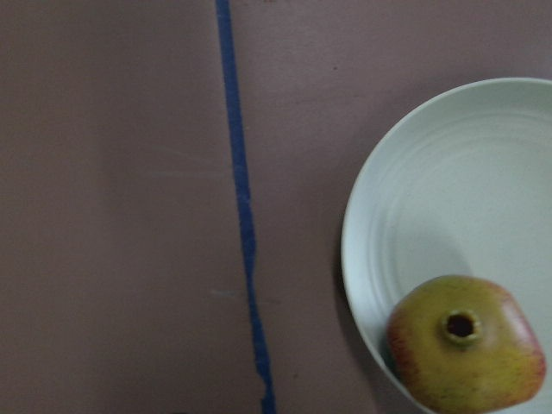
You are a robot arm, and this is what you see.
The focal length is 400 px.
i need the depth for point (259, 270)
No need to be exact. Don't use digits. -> Eleven inches
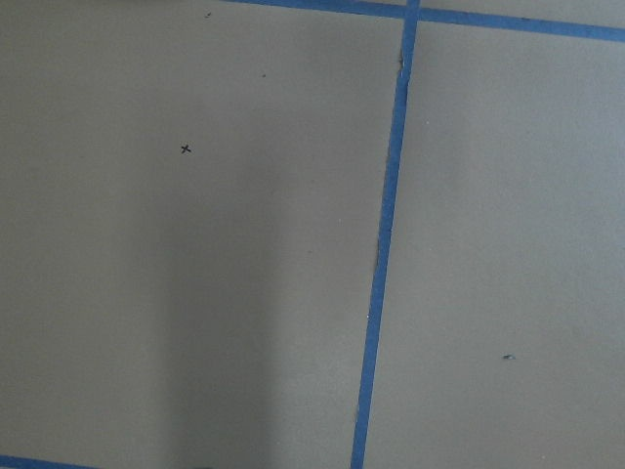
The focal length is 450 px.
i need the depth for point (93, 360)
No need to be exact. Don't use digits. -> Fourteen inches
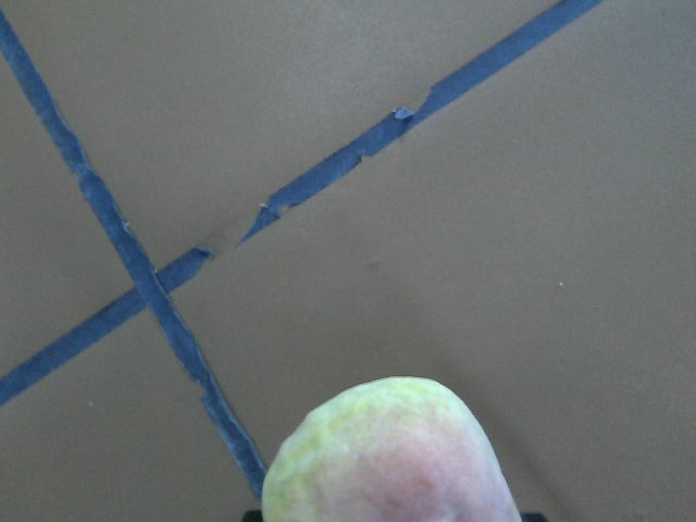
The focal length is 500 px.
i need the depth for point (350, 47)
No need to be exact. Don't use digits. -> Eight inches
